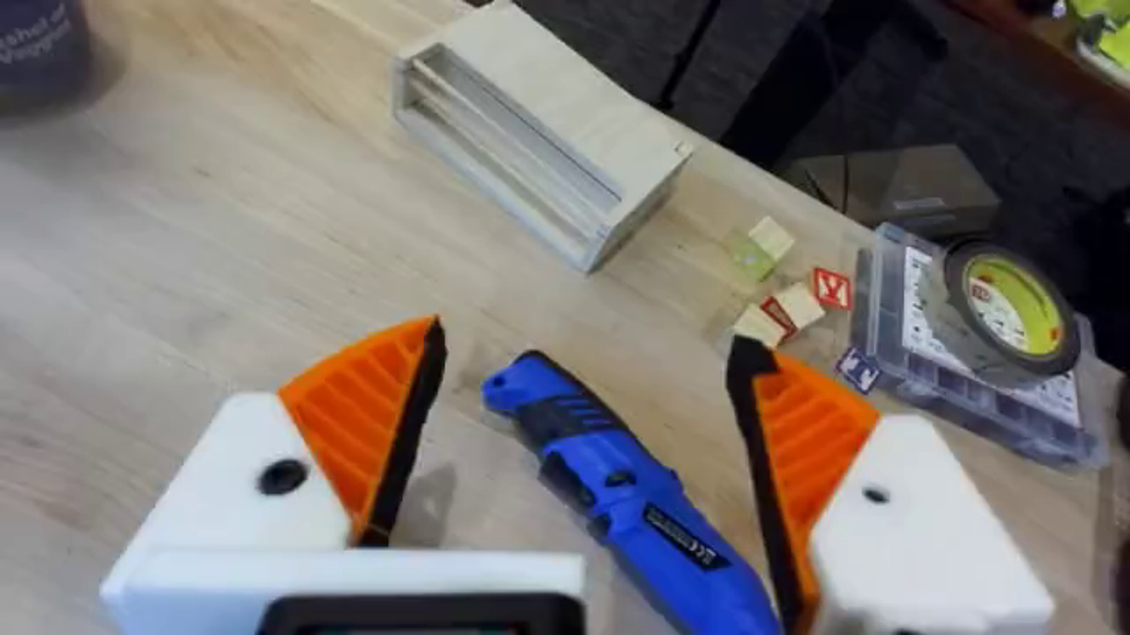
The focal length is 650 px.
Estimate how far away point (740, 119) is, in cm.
153.1
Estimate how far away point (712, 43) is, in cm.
211.6
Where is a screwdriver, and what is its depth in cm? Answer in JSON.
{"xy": [608, 485], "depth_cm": 32.5}
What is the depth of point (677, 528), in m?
0.32
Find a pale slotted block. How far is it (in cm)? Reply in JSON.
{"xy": [537, 131], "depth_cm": 43.1}
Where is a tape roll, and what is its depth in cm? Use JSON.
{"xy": [989, 318], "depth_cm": 48.0}
